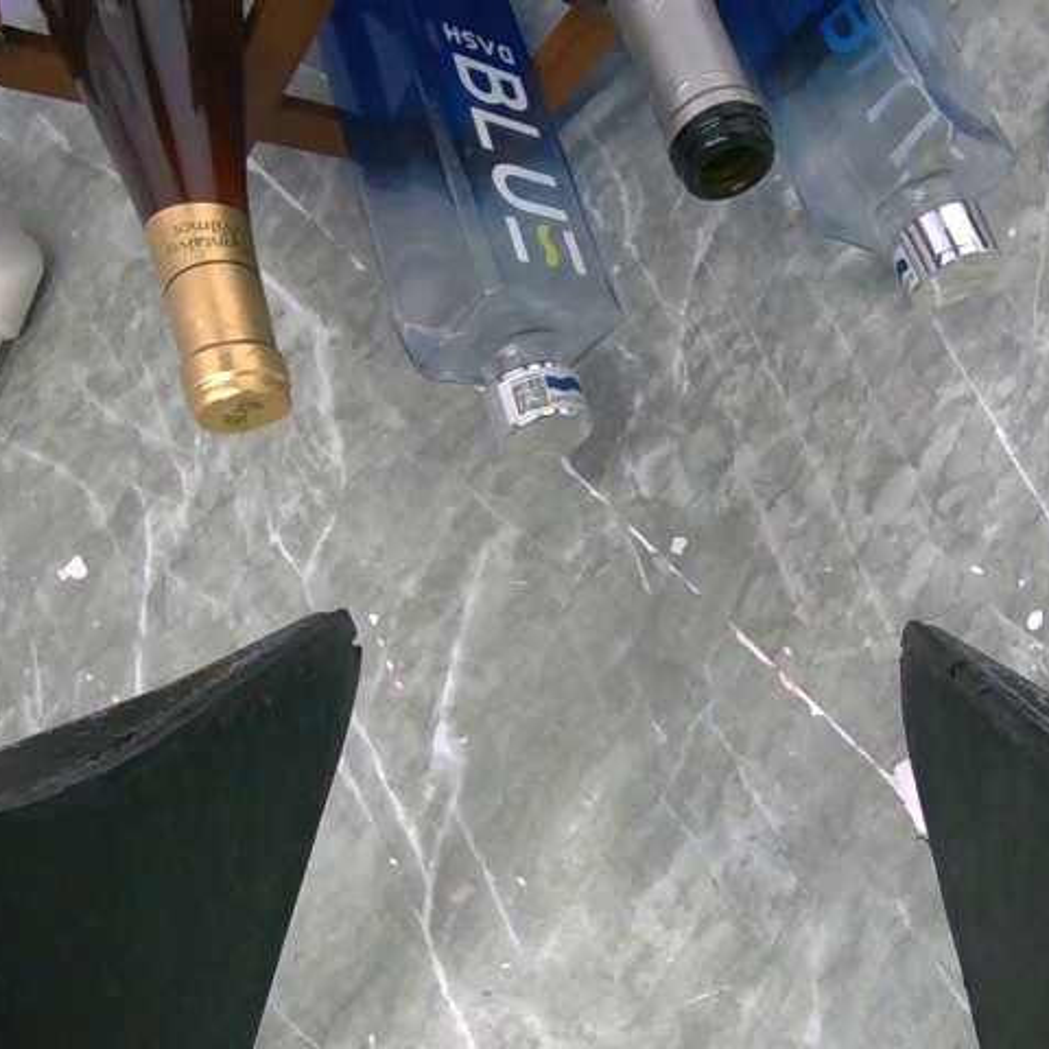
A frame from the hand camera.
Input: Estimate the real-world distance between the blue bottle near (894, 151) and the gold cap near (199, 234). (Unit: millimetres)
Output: 223 millimetres
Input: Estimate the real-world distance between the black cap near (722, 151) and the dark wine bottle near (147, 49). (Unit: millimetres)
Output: 180 millimetres
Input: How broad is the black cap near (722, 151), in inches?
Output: 1 inch
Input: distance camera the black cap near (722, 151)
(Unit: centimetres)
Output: 25 centimetres
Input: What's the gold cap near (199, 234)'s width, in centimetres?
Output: 3 centimetres
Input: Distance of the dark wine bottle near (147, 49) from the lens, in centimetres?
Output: 28 centimetres
